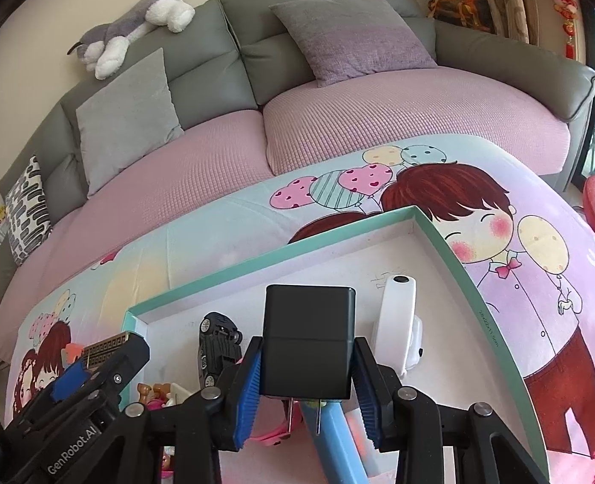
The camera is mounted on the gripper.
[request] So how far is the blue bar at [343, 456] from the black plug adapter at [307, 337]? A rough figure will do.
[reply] Roughly 6 cm
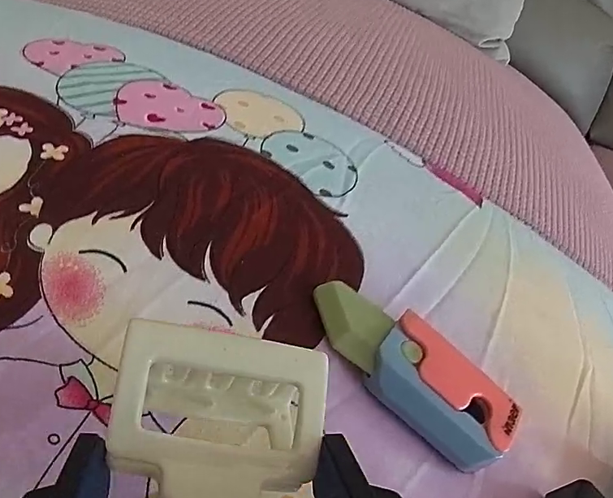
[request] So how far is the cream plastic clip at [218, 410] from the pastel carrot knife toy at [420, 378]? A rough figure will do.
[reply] Roughly 10 cm
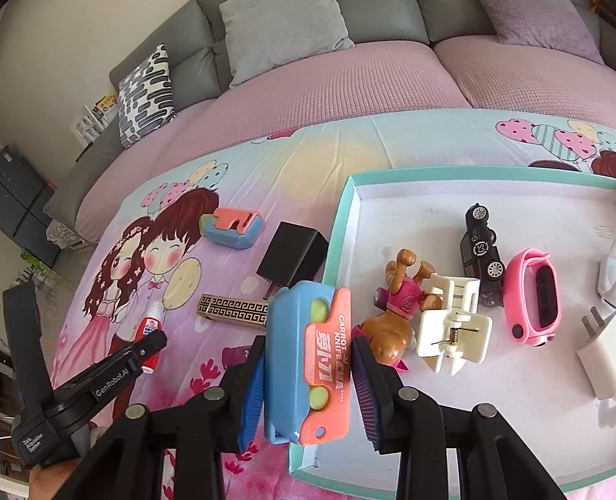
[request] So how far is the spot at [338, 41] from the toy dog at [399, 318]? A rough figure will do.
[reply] Roughly 78 cm
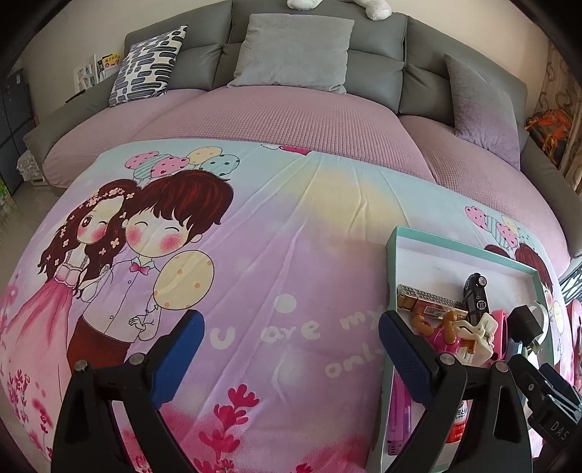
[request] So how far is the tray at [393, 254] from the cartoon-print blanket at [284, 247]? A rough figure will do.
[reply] Roughly 11 cm
